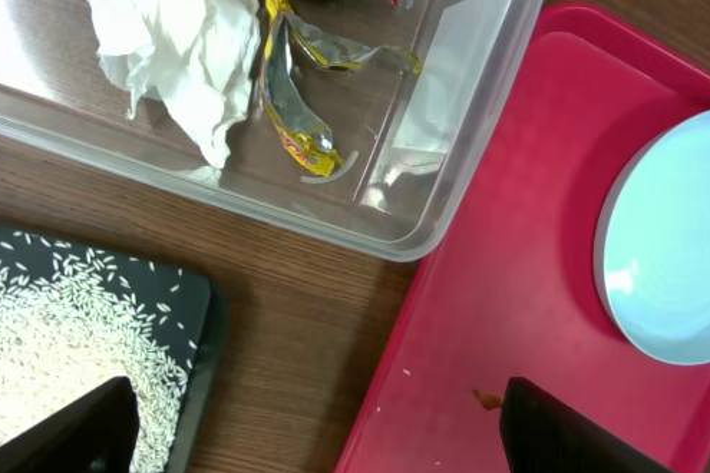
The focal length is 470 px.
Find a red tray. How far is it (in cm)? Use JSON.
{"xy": [509, 264], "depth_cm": 31.7}
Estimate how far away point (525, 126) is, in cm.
30.1
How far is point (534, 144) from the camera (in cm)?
30.5
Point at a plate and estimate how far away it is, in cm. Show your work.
Pixel: (696, 235)
Edges: (687, 119), (687, 364)
Apparent size = 364 − 119 = 245 px
True size ≈ 17.9 cm
Distance = focal length × true size / apparent size = 470 × 17.9 / 245 = 34.3 cm
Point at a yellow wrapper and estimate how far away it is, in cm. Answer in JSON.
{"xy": [293, 113], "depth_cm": 24.8}
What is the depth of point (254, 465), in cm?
30.6
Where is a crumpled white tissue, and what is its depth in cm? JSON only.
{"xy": [180, 49], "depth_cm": 22.7}
